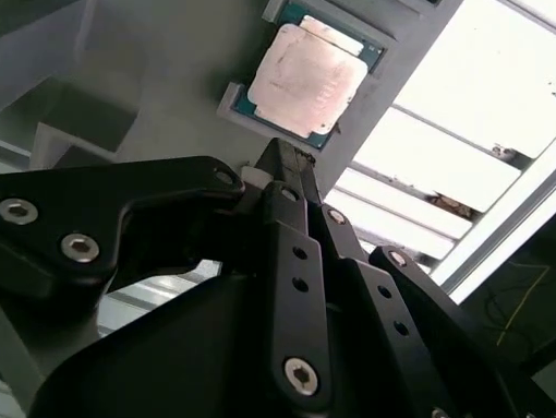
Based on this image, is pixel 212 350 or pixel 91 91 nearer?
pixel 212 350

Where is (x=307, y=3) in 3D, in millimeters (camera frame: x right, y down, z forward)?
(12, -83, 172)

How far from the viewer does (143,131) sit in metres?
0.21

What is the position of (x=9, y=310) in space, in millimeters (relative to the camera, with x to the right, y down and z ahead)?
(-44, 17, 68)

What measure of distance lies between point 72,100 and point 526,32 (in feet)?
0.70

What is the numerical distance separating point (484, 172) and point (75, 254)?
227mm

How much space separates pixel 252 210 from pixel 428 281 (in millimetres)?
52

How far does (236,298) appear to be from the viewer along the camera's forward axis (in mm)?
86

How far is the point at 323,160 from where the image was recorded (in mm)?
226

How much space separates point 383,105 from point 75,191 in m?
0.16

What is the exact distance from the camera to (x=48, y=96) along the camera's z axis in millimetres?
203

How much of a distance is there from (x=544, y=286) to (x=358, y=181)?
4.829 feet

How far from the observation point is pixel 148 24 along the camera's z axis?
0.606 feet

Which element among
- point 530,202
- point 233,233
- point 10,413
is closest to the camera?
point 233,233

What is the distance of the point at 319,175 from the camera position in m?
0.23

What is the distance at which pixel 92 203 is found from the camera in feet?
0.27

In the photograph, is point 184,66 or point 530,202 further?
point 530,202

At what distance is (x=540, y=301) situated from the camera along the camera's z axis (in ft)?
4.87

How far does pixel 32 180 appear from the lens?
0.08 m

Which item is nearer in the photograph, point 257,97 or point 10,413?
point 257,97

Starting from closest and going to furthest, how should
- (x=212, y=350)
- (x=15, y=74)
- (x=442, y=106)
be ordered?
(x=212, y=350) → (x=15, y=74) → (x=442, y=106)

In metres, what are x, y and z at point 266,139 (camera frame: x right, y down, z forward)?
(-0.006, -0.036, 0.218)
